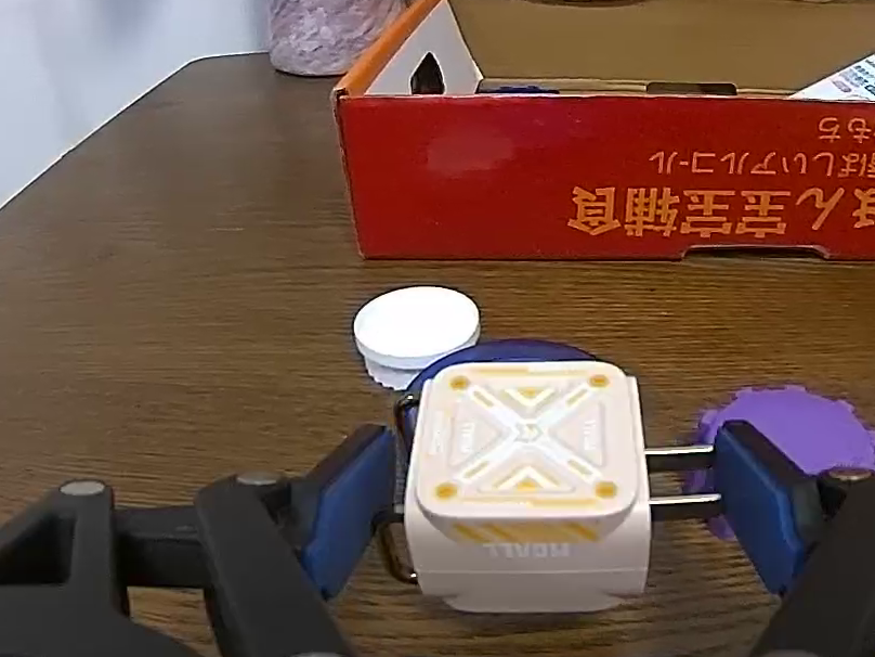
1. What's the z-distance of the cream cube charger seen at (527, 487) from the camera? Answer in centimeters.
Roughly 12.9 centimeters
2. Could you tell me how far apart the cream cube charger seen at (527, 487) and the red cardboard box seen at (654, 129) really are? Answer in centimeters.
Roughly 18.6 centimeters
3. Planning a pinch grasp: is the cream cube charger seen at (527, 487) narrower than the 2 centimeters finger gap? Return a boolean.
False
